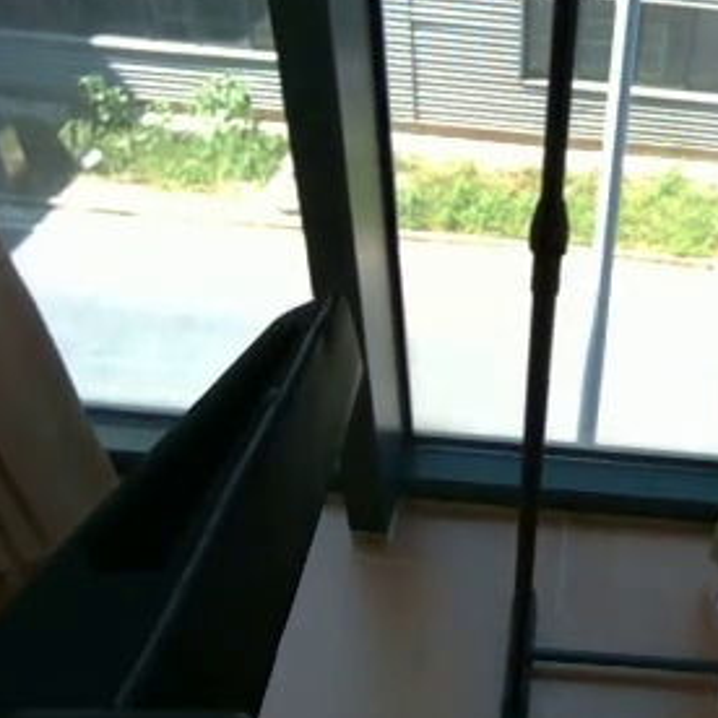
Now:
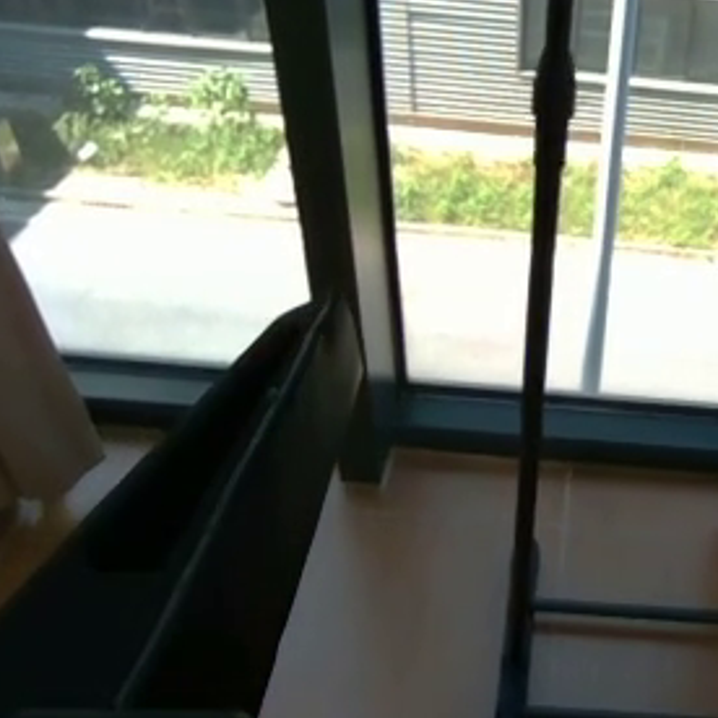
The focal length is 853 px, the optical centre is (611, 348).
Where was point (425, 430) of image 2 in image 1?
[431, 482]
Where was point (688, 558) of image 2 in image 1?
[678, 604]
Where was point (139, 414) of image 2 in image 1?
[156, 460]
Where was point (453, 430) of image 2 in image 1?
[456, 476]
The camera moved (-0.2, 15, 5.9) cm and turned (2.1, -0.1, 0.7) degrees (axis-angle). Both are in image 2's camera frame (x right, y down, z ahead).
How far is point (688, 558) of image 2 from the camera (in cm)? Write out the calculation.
Match in image 1: (678, 604)
Lens distortion: small
Corrected for the turn = (678, 604) rotated by (-2.1, 0.1, -0.7) degrees = (684, 638)
Parallax in y = 638 - 558 = 80 px
Pixels from centre = 638 - 348 = 290 px
Depth = (focal length * move down - pixels from centre * move ahead) / parallax = (853 * 15 - 290 * 5.9) / 80 = (12795 - 1711) / 80 = 11084 / 80 = 138.6 cm
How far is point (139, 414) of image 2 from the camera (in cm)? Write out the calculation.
Match in image 1: (156, 460)
Lens distortion: small
Corrected for the turn = (156, 460) rotated by (-2.1, 0.1, -0.7) degrees = (157, 497)
Parallax in y = 497 - 414 = 83 px
Pixels from centre = 497 - 348 = 149 px
Depth = (focal length * move down - pixels from centre * move ahead) / parallax = (853 * 15 - 149 * 5.9) / 83 = (12795 - 879.1) / 83 = 11915.9 / 83 = 143.6 cm
